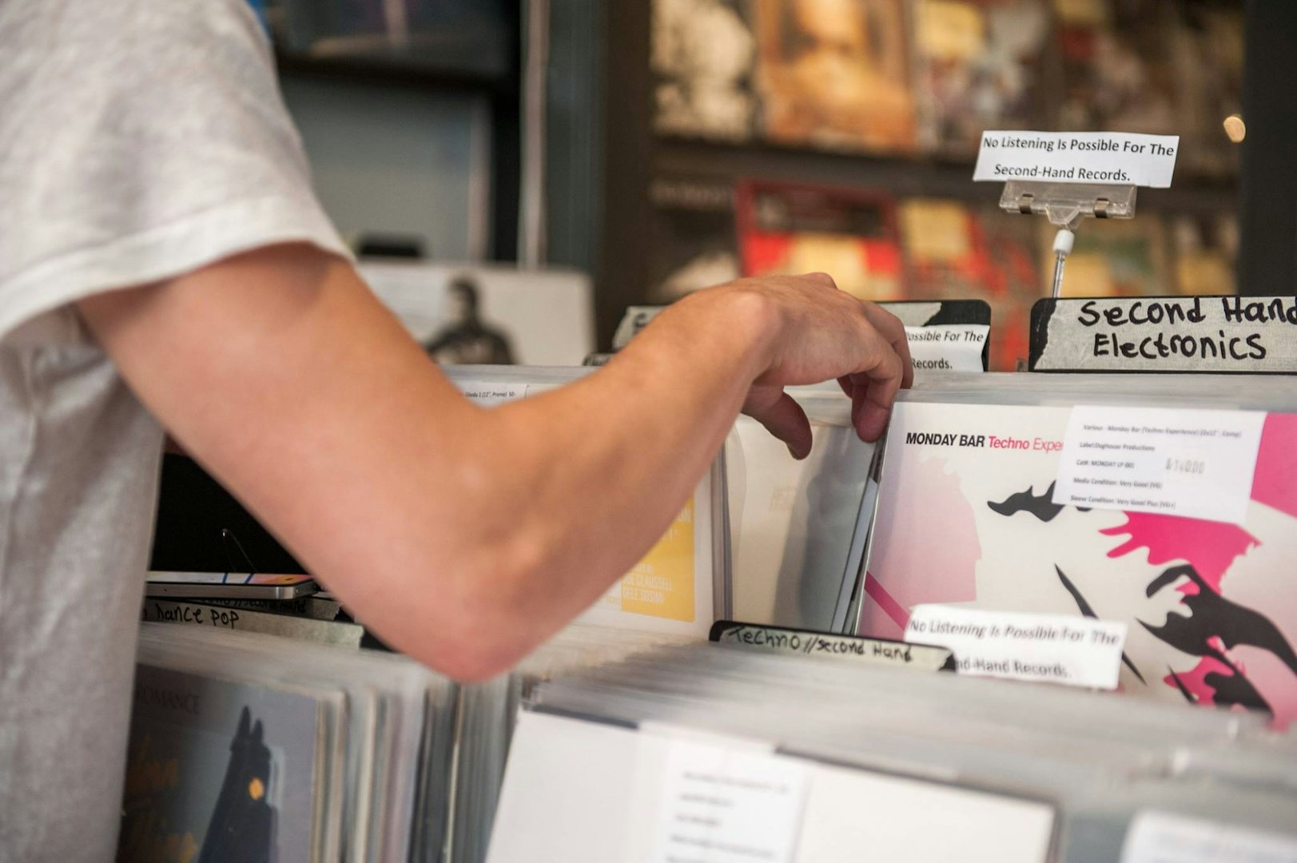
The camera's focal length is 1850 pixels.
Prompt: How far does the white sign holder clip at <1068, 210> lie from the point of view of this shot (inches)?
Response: Depth: 45.5 in.

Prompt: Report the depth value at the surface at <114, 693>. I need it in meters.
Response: Somewhere near 0.972 m.

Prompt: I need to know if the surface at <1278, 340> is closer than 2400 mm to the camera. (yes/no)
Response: Yes.

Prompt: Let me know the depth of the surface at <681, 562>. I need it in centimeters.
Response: The camera is 112.7 cm from the surface at <681, 562>.

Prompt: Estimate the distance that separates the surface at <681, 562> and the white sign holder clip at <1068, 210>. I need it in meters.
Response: Just about 0.328 m.

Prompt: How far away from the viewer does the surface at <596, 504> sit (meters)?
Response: Somewhere near 0.897 m.

